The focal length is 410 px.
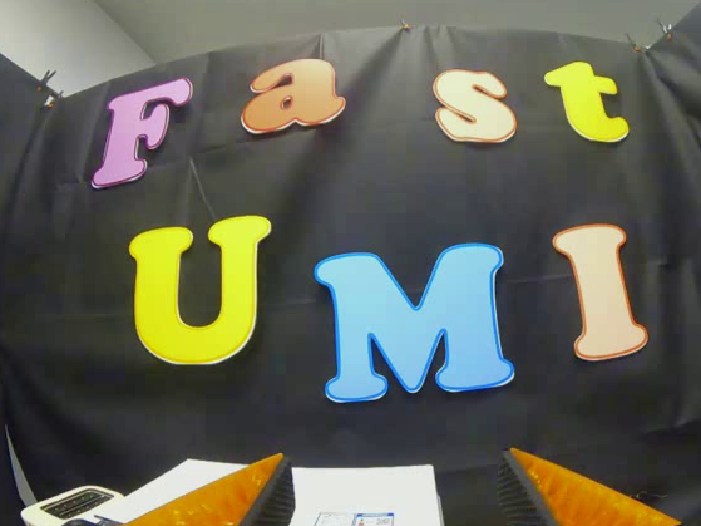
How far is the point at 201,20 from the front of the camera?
175.2cm

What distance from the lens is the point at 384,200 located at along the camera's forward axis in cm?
77.6

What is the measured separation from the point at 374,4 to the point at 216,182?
68.33 inches

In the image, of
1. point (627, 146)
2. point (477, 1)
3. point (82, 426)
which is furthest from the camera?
point (477, 1)

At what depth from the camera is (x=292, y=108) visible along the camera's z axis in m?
0.836

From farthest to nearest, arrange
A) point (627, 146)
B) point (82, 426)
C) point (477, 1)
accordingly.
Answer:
point (477, 1), point (627, 146), point (82, 426)

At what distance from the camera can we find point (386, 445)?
67.0 centimetres

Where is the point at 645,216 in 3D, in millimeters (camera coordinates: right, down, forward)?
(642, -131, 710)

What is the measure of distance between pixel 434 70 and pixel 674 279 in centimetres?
76.8

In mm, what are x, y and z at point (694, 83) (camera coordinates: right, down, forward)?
(849, -556, 637)

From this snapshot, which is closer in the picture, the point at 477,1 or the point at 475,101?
the point at 475,101

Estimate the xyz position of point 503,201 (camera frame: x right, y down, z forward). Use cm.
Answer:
(30.4, -14.4, 76.2)

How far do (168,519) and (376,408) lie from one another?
64.4cm

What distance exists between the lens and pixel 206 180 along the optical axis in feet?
2.660

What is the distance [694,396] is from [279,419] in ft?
2.800

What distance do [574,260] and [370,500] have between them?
0.620 meters

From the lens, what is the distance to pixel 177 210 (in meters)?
0.794

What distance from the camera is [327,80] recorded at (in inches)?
33.47

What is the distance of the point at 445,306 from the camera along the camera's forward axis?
2.365 ft

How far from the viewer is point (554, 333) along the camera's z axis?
686 millimetres

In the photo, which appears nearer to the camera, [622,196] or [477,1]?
[622,196]

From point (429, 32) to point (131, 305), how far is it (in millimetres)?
1038

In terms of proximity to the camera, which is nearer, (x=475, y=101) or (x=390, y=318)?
(x=390, y=318)
